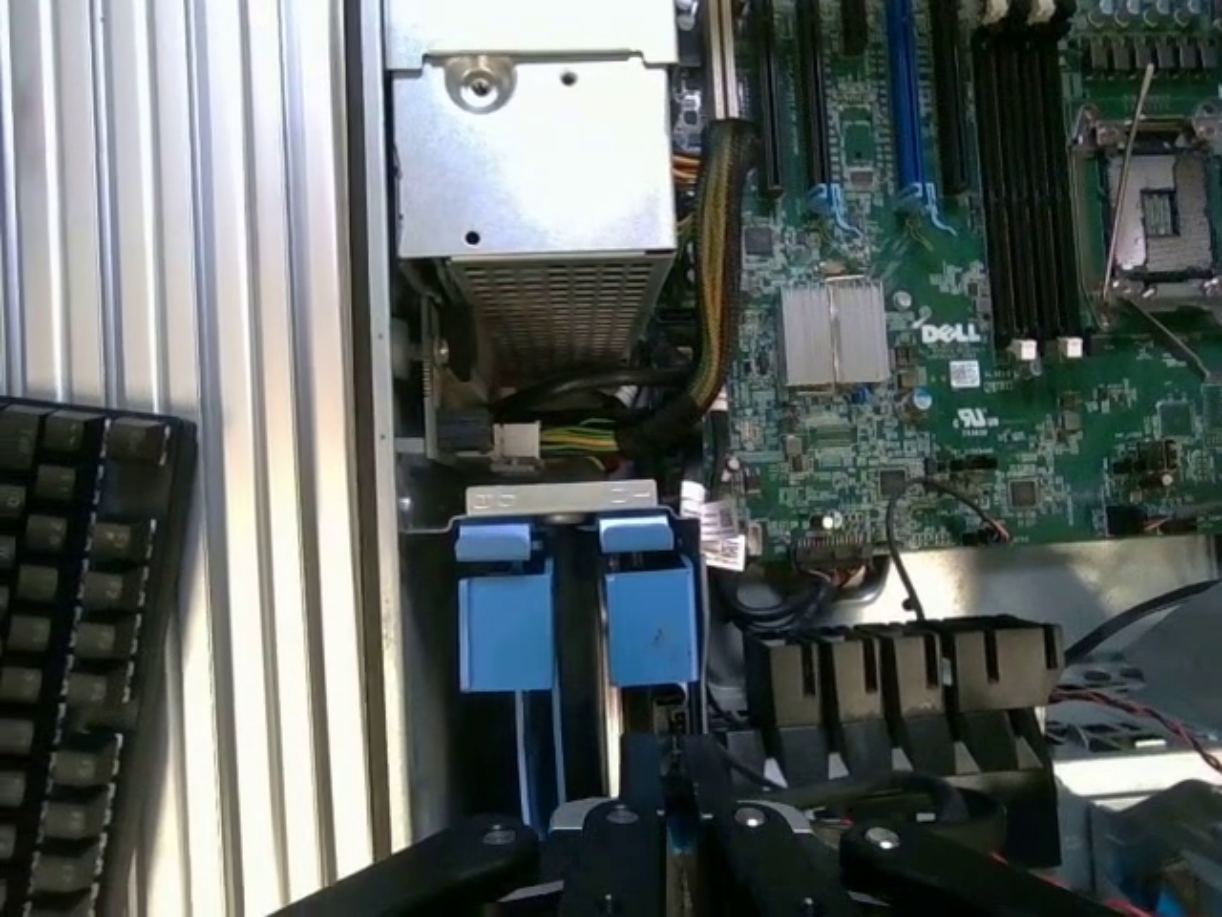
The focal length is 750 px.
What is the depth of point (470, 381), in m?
0.207
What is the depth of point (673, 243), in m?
0.168
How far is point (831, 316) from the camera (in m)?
0.311
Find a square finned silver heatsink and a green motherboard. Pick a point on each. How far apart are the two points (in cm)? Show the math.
Square finned silver heatsink: pixel (833, 323), depth ≈ 31.0 cm
Green motherboard: pixel (1079, 428), depth ≈ 32.1 cm
Gap in the image plane ≈ 11.8 cm
Depth gap = 32.1 − 31.0 = 1.1 cm
Total distance = √(gap in the image plane² + depth gap²) = √(11.8² + 1.1²) = 11.9 cm
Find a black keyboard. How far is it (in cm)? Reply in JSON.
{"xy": [96, 482], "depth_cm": 28.9}
